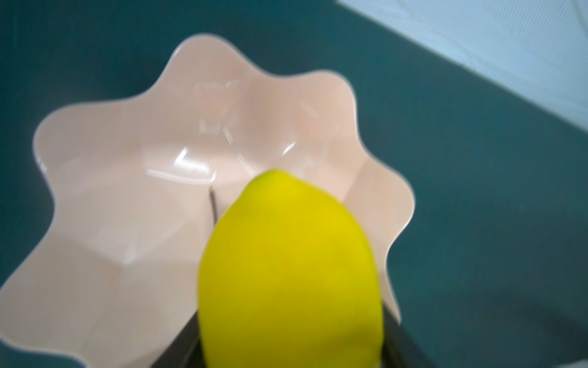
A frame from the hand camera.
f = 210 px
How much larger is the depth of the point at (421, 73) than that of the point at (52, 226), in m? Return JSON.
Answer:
{"result_m": 0.129}
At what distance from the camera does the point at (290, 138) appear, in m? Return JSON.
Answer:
{"result_m": 0.183}
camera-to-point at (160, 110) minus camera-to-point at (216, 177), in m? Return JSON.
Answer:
{"result_m": -0.042}
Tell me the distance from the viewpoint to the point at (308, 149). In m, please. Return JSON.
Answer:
{"result_m": 0.186}
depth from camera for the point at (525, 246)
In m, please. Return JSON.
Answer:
{"result_m": 0.281}
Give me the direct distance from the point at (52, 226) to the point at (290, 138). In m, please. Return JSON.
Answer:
{"result_m": 0.164}
